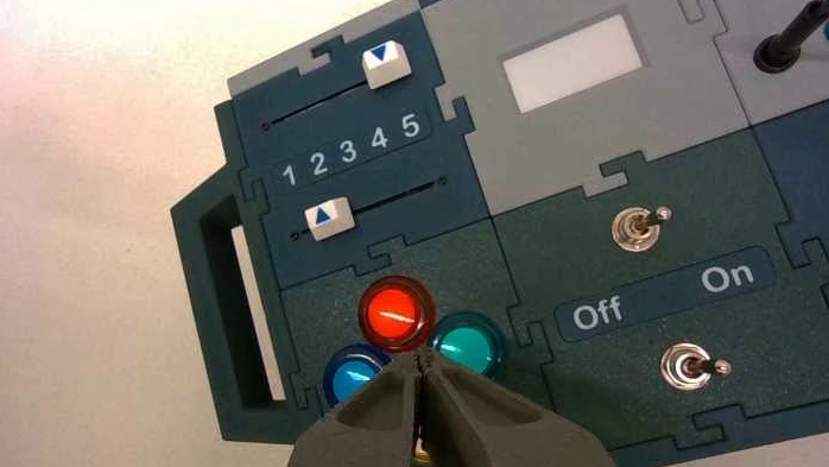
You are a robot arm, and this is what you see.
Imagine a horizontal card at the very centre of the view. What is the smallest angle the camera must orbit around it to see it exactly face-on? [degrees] 16
